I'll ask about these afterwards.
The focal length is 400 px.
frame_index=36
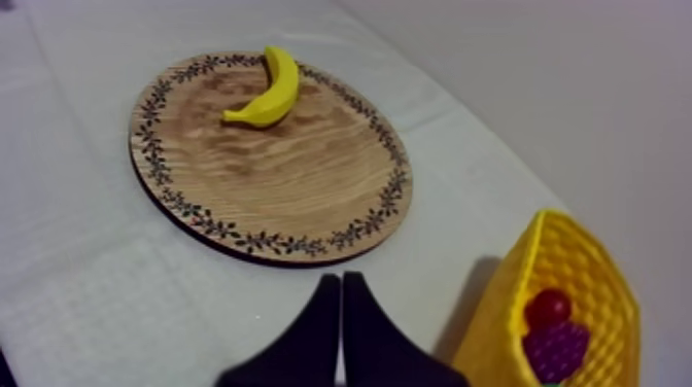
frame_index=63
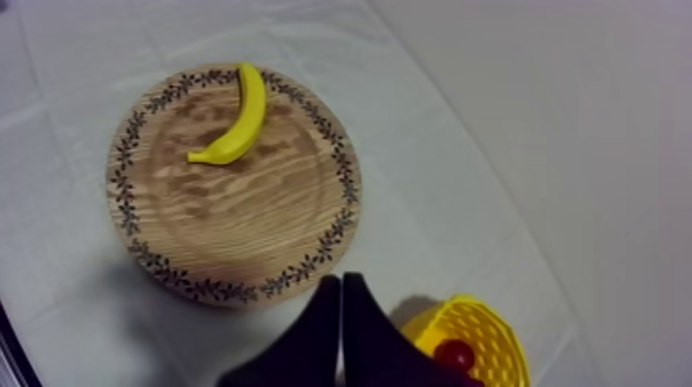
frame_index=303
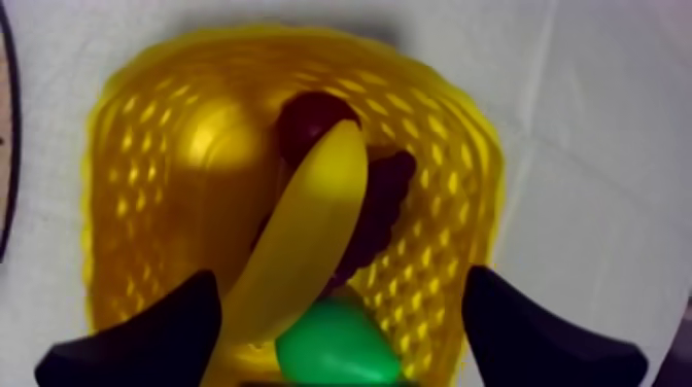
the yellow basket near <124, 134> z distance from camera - 13.6 centimetres.
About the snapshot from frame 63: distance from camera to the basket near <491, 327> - 43.2 centimetres.
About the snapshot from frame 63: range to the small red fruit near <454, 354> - 45.6 centimetres.
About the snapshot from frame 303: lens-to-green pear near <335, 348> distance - 21.8 centimetres.
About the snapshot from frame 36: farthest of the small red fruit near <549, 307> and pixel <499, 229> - Pixel <499, 229>.
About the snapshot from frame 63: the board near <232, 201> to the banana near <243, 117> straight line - 9.7 centimetres.
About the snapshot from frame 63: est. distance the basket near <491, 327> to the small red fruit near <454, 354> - 6.1 centimetres.
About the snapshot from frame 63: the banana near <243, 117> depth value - 44.3 centimetres.
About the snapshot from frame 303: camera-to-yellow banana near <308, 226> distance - 17.9 centimetres.
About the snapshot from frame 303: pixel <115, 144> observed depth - 13.2 centimetres.
